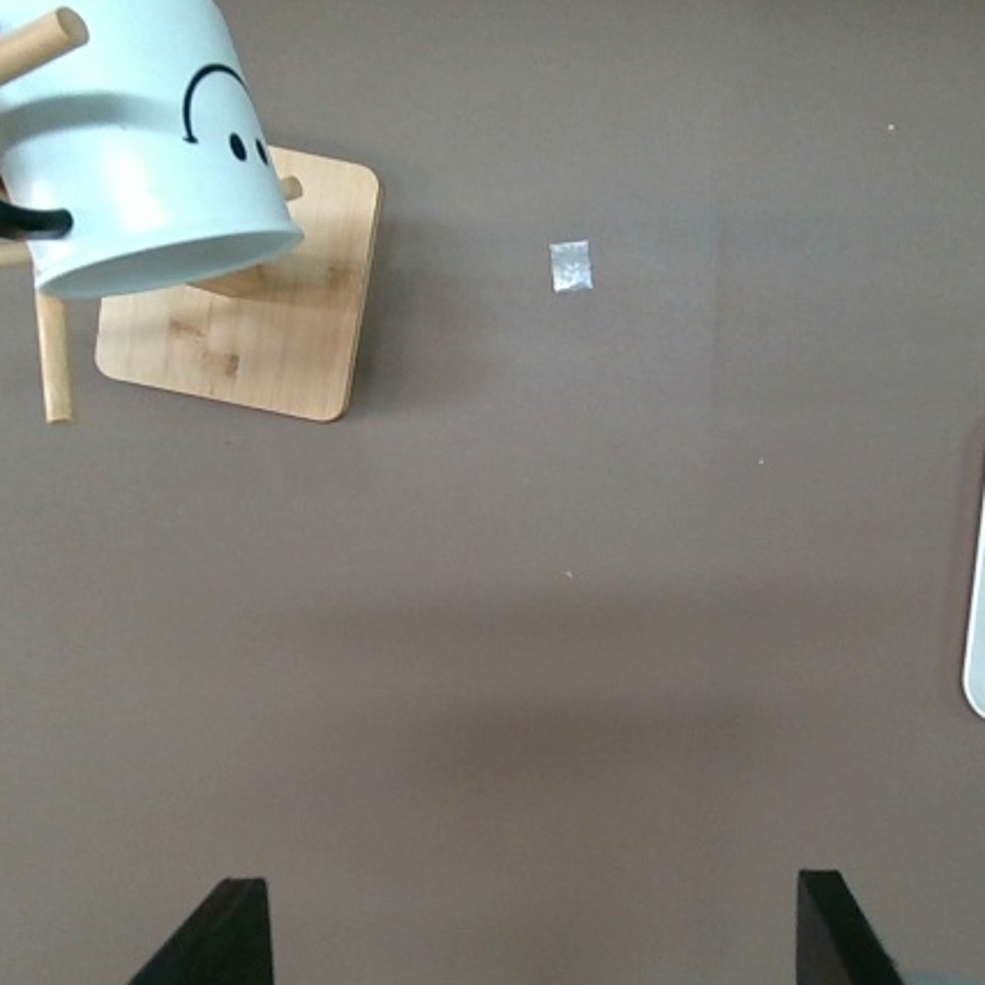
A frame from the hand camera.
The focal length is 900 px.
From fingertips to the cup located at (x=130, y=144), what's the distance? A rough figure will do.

27 cm

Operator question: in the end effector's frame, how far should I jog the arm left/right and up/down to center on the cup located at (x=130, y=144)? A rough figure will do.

14 cm left, then 18 cm up

